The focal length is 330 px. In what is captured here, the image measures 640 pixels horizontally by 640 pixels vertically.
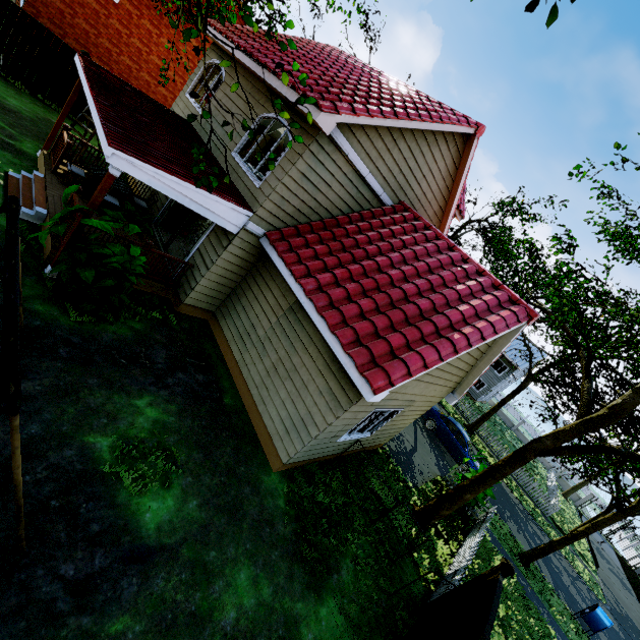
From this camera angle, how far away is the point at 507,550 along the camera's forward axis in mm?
14370

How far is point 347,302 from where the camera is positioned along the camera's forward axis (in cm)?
742

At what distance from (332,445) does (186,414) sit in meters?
3.63

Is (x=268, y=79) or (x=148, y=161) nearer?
(x=148, y=161)

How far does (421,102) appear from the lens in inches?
370

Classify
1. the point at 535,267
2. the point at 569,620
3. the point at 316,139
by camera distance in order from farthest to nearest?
the point at 569,620 > the point at 535,267 > the point at 316,139

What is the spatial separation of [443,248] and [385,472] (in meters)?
7.51

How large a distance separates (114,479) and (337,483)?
224 inches

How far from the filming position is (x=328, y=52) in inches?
466

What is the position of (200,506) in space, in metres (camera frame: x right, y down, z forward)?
(-2.08, 3.26, 5.70)

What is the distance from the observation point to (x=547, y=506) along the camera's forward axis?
26.7m

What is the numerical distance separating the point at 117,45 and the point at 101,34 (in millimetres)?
707

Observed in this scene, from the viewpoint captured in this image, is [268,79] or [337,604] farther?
[268,79]

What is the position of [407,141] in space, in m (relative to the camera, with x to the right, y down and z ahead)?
(2.41, -4.88, 8.92)

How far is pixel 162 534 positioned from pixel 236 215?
21.7ft

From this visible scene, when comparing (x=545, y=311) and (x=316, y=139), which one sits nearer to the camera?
(x=316, y=139)

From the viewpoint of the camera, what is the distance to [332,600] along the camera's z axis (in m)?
6.14

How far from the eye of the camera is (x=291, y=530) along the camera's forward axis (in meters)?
6.63

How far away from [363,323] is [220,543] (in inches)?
187

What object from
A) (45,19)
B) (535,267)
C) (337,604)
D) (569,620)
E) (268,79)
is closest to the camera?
(337,604)

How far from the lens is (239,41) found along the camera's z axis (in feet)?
32.0

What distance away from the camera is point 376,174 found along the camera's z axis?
9.22 meters

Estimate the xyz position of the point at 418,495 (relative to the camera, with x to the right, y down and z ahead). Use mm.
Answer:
(3575, 6320, 11758)
